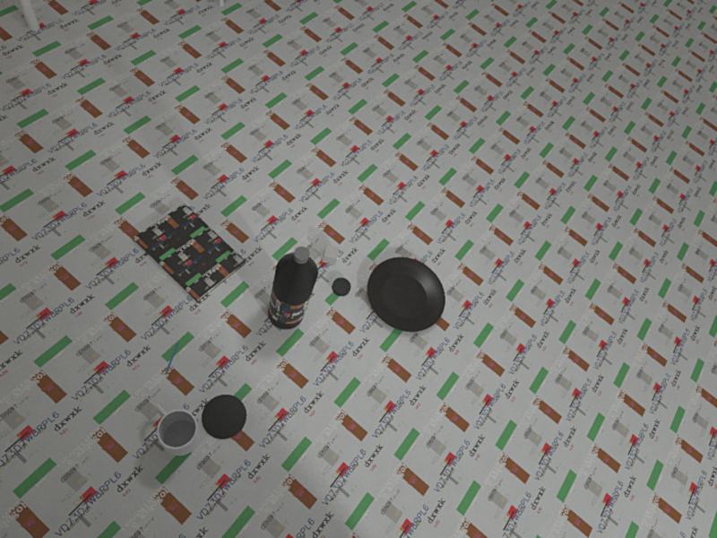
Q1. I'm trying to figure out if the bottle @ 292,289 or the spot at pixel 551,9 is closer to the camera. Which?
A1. bottle @ 292,289

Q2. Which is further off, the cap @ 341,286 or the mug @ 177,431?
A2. cap

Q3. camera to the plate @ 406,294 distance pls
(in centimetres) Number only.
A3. 137

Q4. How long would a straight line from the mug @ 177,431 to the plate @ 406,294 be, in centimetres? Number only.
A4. 64

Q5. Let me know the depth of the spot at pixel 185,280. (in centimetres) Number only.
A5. 124

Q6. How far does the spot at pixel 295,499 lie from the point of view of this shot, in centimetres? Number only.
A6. 110

